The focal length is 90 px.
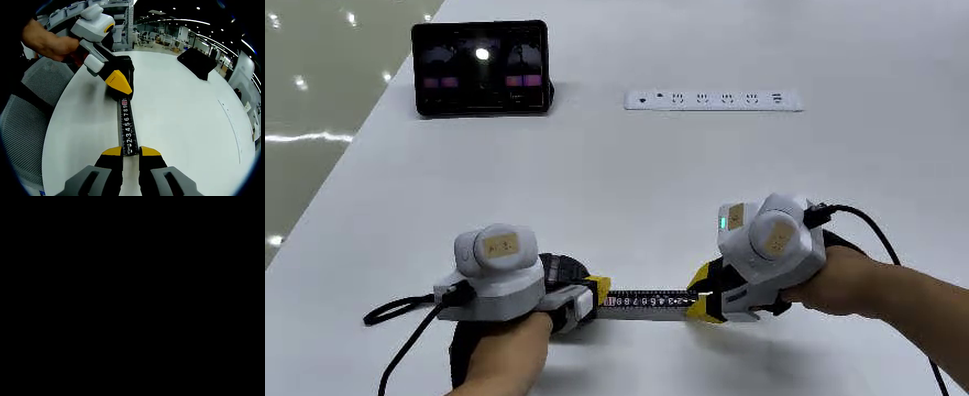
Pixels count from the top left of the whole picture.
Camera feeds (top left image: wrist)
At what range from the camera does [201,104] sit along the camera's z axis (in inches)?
7.97

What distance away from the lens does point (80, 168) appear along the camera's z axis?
9.6 centimetres

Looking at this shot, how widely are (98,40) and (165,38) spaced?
4476mm

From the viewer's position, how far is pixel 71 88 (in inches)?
8.89

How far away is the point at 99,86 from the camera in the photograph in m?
0.231

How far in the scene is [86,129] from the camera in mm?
147

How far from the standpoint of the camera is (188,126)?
6.14 inches

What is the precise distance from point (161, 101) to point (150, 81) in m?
0.082

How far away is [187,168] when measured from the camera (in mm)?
100

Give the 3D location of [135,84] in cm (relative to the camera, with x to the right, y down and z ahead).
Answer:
(1.2, -5.4, 23.9)

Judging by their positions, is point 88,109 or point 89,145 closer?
point 89,145

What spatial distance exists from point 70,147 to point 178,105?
26.0 centimetres

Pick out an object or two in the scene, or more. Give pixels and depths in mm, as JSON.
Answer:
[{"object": "blade", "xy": [127, 127], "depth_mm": 130}]

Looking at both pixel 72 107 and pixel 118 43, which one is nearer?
pixel 72 107

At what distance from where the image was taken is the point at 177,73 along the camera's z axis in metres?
0.302

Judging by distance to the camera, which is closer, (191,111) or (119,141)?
(119,141)

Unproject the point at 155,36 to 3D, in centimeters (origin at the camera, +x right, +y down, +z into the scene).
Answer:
(123.9, -340.3, 328.6)

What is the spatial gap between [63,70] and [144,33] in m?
4.628
